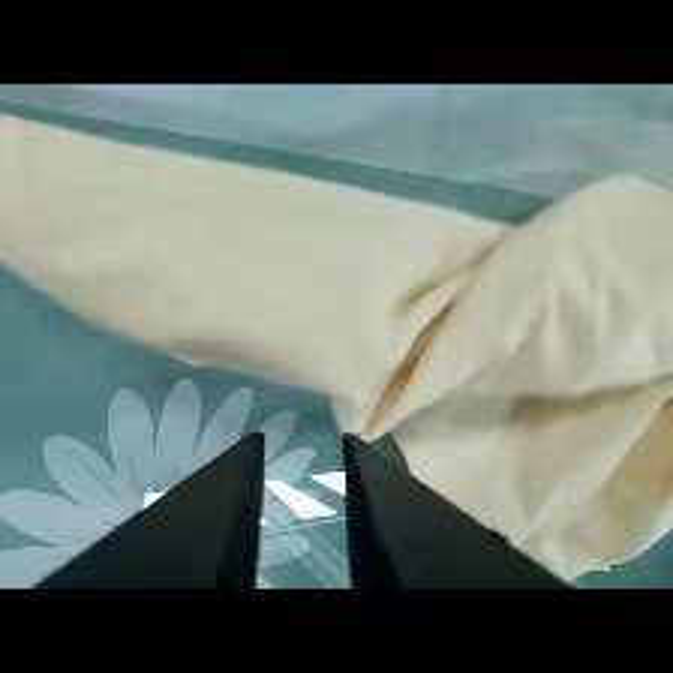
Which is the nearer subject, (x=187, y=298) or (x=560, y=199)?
(x=187, y=298)

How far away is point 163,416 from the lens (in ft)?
0.730

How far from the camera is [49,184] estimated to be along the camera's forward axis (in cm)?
18.2

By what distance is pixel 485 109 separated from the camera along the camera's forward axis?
25.6 centimetres

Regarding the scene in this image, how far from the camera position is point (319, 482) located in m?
0.270

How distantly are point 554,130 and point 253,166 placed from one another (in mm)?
132

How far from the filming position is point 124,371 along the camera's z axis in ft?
0.691

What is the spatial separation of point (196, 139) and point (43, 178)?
0.043m

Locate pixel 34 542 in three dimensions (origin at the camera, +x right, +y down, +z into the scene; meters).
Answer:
(-0.082, 0.057, 0.213)

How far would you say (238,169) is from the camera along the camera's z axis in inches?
8.29

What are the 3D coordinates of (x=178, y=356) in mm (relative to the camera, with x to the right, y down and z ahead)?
(-41, 2, 218)

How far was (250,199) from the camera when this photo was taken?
216mm

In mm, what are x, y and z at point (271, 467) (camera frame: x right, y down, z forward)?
(-15, 42, 254)

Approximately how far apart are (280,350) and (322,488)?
0.066m

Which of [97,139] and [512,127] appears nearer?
[97,139]

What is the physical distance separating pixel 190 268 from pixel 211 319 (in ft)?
0.057

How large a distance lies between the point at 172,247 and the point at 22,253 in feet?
0.132

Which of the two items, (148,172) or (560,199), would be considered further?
(560,199)

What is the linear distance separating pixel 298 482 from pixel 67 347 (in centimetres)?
10.3

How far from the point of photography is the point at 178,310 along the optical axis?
21.1 cm

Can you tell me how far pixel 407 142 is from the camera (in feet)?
0.794
